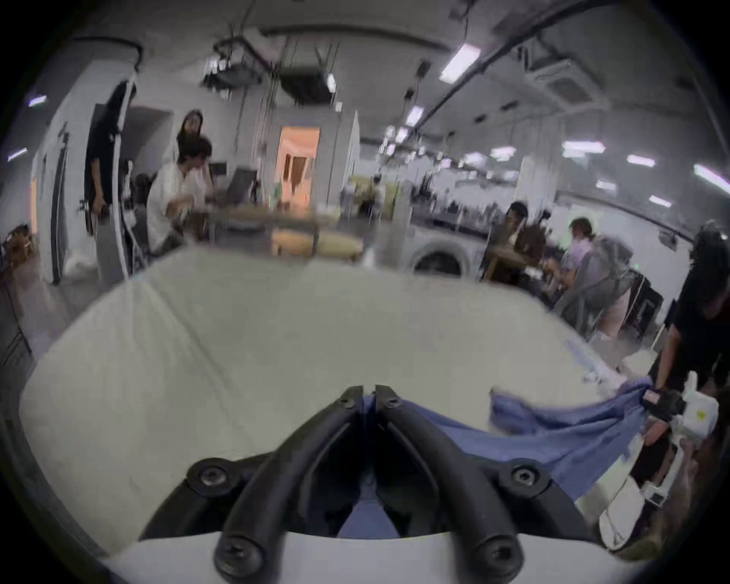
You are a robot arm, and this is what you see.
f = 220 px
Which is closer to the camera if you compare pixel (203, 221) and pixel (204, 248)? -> Pixel (204, 248)
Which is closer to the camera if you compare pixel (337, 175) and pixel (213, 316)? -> Pixel (213, 316)
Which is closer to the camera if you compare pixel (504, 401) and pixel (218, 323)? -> Pixel (504, 401)
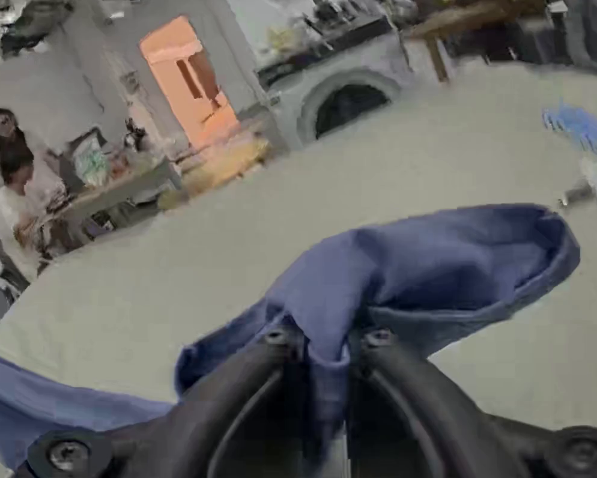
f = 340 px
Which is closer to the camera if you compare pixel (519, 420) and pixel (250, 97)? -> Pixel (519, 420)
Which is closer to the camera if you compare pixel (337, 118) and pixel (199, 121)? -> Pixel (337, 118)
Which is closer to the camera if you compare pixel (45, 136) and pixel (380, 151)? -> Pixel (380, 151)
